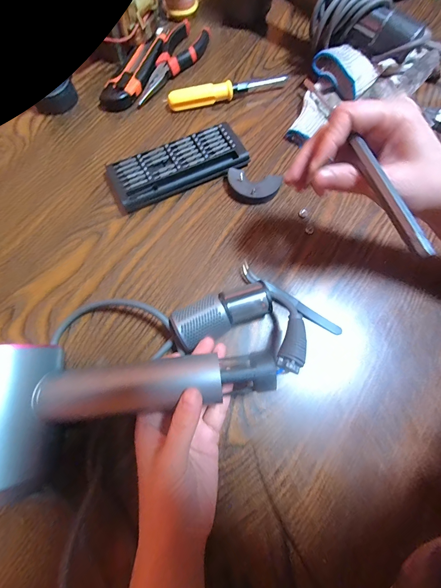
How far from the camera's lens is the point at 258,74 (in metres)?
0.38

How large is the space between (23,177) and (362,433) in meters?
0.44

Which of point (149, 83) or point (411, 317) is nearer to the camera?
point (411, 317)

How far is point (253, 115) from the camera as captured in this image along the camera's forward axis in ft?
1.16

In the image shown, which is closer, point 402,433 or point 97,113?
point 402,433

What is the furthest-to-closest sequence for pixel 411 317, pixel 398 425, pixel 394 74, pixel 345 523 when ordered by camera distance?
1. pixel 394 74
2. pixel 411 317
3. pixel 398 425
4. pixel 345 523

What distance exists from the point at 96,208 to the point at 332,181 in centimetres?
24.7

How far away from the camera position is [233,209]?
310mm

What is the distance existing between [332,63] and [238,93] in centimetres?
11.8

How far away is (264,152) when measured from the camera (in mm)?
336

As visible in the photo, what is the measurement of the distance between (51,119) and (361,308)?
431 mm

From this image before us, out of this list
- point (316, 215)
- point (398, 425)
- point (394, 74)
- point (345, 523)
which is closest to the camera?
point (345, 523)

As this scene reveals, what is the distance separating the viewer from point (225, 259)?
11.44 inches

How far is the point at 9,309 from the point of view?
26.5cm

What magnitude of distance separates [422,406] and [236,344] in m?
0.18

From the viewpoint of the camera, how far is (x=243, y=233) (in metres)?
0.30

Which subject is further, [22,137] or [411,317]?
[22,137]

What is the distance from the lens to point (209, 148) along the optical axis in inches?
12.49

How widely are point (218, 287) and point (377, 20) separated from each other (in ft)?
1.23

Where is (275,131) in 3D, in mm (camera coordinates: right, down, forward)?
(71, -208, 347)

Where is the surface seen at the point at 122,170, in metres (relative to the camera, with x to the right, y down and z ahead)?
(-0.110, -0.138, 0.303)

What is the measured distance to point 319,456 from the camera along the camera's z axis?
23.8cm

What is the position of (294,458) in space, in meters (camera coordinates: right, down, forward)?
(0.064, 0.143, 0.236)
